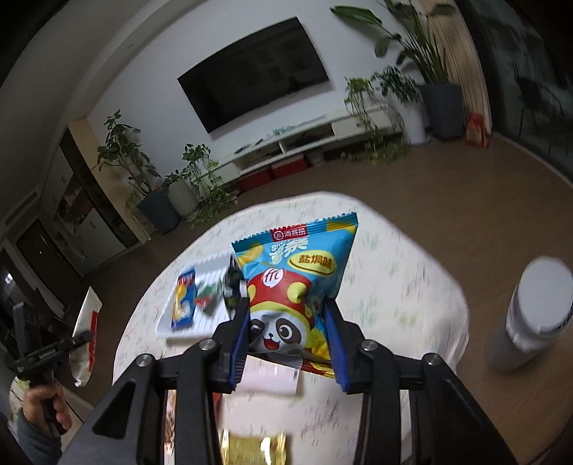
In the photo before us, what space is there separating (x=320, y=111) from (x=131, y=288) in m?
2.71

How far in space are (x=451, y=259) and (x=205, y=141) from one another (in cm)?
244.4

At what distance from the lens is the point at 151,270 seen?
1.95 m

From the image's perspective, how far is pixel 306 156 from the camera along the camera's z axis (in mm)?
2099

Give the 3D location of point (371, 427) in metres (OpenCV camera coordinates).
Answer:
(0.022, 0.046, 0.039)

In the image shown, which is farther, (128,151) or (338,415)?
(128,151)

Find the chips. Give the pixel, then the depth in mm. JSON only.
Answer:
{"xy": [297, 283], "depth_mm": 104}

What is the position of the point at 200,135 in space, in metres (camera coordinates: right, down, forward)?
(-0.959, -1.253, 2.065)

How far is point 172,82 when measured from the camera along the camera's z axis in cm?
162.5

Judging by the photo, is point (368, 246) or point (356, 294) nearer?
point (356, 294)

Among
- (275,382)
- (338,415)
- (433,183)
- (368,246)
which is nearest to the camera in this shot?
(338,415)

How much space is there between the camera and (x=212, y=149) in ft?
7.13

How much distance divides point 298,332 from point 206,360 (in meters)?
0.04

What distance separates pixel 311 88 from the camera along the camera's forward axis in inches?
70.00

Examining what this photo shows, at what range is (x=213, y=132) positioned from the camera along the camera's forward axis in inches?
80.67

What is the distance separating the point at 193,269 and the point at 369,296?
345 mm

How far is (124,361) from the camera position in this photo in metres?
0.35

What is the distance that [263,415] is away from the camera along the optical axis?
0.640 ft
